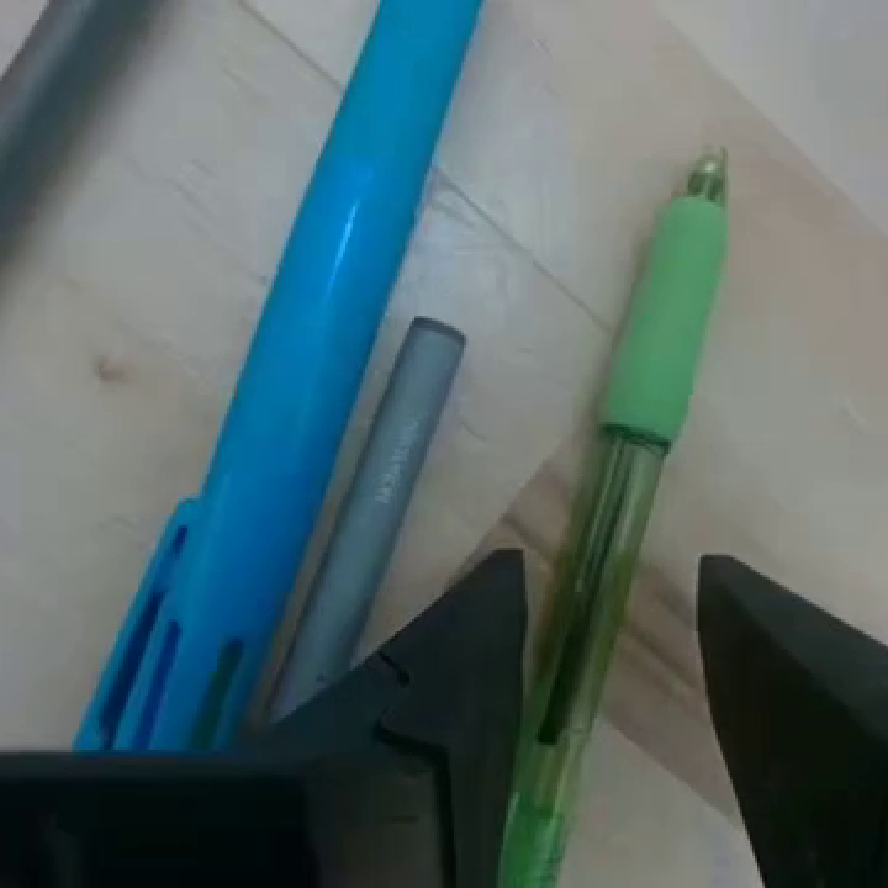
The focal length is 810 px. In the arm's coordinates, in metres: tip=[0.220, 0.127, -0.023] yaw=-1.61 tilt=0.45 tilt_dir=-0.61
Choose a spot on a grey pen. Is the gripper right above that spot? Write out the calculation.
Grey pen: at (363, 506)
Spot straight below the gripper: (615, 586)
Offset right in the image ≈ -0.033 m
Offset up in the image ≈ 0.012 m
Image right, in the arm's axes = (cos(yaw), sin(yaw)) = (cos(-1.61), sin(-1.61)) = (-0.039, -0.999)
Image up, in the arm's axes = (-sin(yaw), cos(yaw)) = (0.999, -0.039)
Move = offset right × image right + offset up × image up = -0.033 × (-0.039, -0.999) + 0.012 × (0.999, -0.039) = (0.013, 0.032) m
New position = tip + move = (0.220, 0.127) + (0.013, 0.032) = (0.233, 0.159) m
Length of the move = √(0.013² + 0.032²) = 0.035 m
Lined up (within 0.02 m)? 0.035 ≥ 0.02, so no
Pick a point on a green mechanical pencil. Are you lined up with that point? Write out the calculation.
Green mechanical pencil: at (635, 408)
Spot straight below the gripper: (615, 586)
Offset right in the image ≈ -0.001 m
Offset up in the image ≈ 0.023 m
Image right, in the arm's axes = (cos(yaw), sin(yaw)) = (cos(-1.61), sin(-1.61)) = (-0.039, -0.999)
Image up, in the arm's axes = (-sin(yaw), cos(yaw)) = (0.999, -0.039)
Move = offset right × image right + offset up × image up = -0.001 × (-0.039, -0.999) + 0.023 × (0.999, -0.039) = (0.023, 0.000) m
New position = tip + move = (0.220, 0.127) + (0.023, 0.000) = (0.243, 0.127) m
Length of the move = √(0.023² + 0.000²) = 0.023 m
Lined up (within 0.02 m)? 0.023 ≥ 0.02, so no
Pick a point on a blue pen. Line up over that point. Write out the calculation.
Blue pen: at (307, 371)
Spot straight below the gripper: (615, 586)
Offset right in the image ≈ -0.040 m
Offset up in the image ≈ 0.026 m
Image right, in the arm's axes = (cos(yaw), sin(yaw)) = (cos(-1.61), sin(-1.61)) = (-0.039, -0.999)
Image up, in the arm's axes = (-sin(yaw), cos(yaw)) = (0.999, -0.039)
Move = offset right × image right + offset up × image up = -0.040 × (-0.039, -0.999) + 0.026 × (0.999, -0.039) = (0.028, 0.039) m
New position = tip + move = (0.220, 0.127) + (0.028, 0.039) = (0.248, 0.166) m
Length of the move = √(0.028² + 0.039²) = 0.048 m
Lined up already (within 0.02 m)? 0.048 ≥ 0.02, so no
